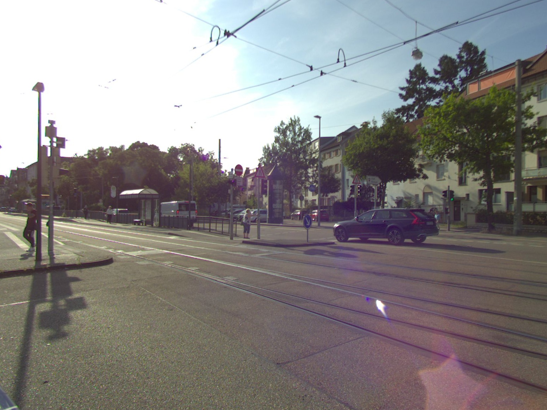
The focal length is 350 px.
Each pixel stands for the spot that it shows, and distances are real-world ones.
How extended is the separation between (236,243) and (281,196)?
1735 centimetres

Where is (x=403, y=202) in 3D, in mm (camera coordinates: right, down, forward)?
(17358, -387, 47552)

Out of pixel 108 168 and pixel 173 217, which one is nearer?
pixel 173 217

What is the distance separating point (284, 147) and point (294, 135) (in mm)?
3118

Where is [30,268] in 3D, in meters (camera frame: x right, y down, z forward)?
(-5.56, 1.41, 7.81)

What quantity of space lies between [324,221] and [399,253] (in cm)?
3618

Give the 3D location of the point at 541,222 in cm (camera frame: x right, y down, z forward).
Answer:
(1897, 120, 2565)

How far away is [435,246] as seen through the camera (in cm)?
1369

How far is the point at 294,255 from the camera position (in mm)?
11461

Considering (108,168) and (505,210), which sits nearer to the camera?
(505,210)

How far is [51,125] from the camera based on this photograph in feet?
39.4

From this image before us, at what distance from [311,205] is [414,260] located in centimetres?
5840

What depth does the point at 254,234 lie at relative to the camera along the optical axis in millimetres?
22662

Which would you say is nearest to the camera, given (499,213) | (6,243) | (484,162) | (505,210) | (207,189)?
(6,243)

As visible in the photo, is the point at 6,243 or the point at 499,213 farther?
the point at 499,213

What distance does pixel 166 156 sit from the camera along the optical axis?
7384 centimetres

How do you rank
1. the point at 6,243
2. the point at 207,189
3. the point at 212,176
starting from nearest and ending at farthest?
the point at 6,243, the point at 207,189, the point at 212,176

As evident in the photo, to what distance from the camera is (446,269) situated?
890cm

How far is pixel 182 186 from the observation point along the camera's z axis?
156 feet

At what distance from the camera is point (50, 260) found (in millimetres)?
9121

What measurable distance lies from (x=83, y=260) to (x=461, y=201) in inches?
1533

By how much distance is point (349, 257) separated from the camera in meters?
10.8

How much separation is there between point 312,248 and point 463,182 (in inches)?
1264
